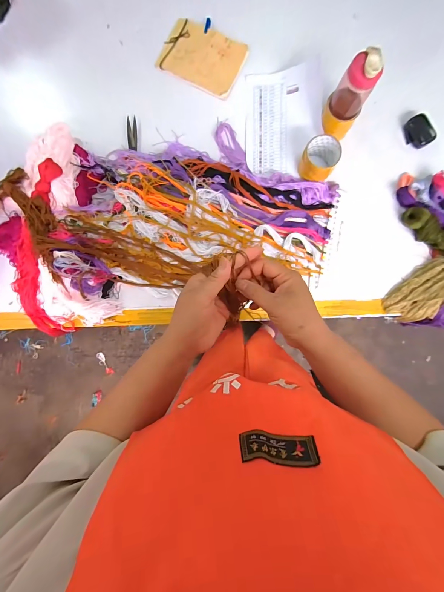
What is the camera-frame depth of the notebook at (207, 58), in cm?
68.9
